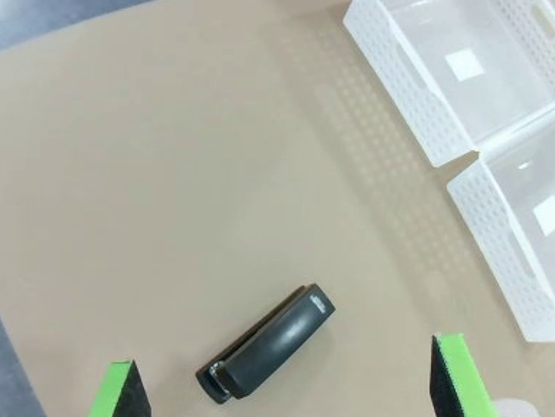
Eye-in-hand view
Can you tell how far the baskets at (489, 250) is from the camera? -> 513 millimetres.
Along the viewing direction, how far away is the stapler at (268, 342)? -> 379 millimetres.
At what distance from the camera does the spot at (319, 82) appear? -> 524 millimetres.
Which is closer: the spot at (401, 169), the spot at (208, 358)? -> The spot at (208, 358).
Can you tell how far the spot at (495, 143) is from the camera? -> 477 millimetres.
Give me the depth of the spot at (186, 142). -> 459 millimetres.
